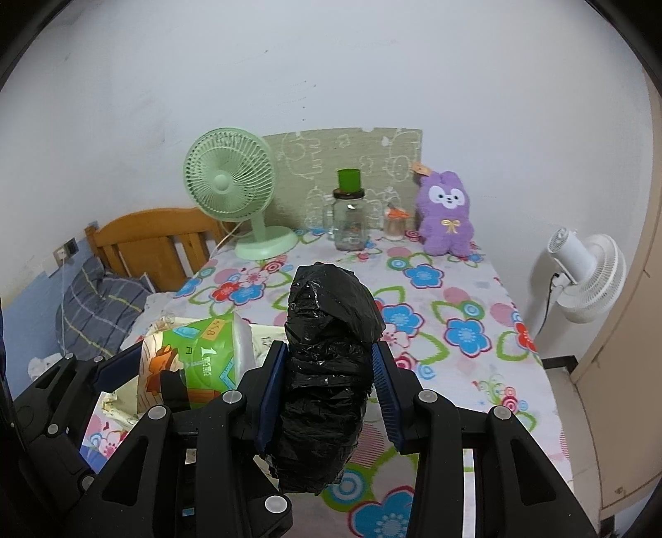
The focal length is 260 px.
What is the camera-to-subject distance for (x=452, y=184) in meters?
0.544

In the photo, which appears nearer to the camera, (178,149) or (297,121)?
(297,121)

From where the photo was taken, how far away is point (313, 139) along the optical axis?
59.1 cm

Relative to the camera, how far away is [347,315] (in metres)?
0.106

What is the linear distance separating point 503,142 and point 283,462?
77.3 cm

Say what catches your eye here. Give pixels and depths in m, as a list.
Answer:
- flowered tablecloth [455, 298]: 0.425 m
- tissue pack [199, 356]: 0.116 m

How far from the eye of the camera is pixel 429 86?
1.485 feet

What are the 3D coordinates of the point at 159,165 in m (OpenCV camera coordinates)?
(-0.583, -0.409, 0.668)

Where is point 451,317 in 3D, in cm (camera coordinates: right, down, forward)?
(20.4, 5.6, 38.7)

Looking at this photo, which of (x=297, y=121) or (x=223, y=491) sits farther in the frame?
(x=297, y=121)

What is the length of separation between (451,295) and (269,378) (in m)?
0.425

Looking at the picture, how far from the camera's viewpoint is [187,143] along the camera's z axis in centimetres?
62.0

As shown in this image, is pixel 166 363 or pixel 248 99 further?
pixel 248 99

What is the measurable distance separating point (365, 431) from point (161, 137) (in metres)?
0.959

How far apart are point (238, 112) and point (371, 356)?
0.732m

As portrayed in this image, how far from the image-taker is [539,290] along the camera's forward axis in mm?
697

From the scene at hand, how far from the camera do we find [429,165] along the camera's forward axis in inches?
22.67

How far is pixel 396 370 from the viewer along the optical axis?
0.093m
